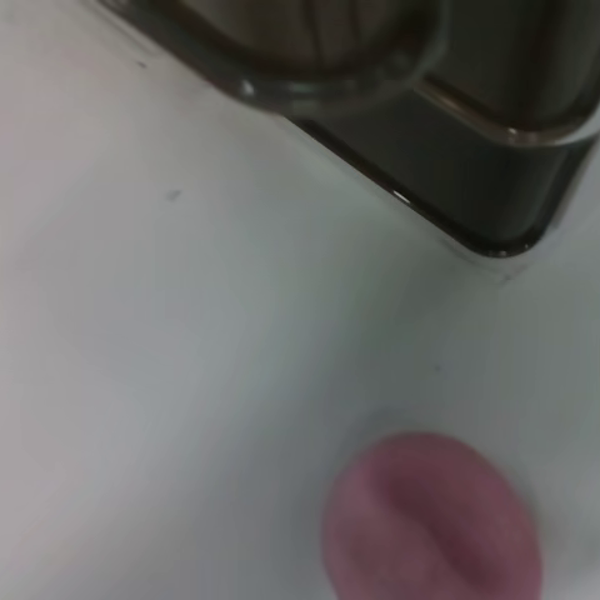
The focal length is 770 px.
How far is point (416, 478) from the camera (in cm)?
26.7
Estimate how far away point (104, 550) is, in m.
0.280
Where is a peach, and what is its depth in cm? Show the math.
Pixel: (433, 523)
Edge pixels: (324, 516), (530, 516)
Apparent span = 530 - 324 = 206 px
Real span: about 7.0 cm
Depth = focal length * real span / apparent span = 770 * 7.0 / 206 = 26.2 cm
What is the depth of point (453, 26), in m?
0.165
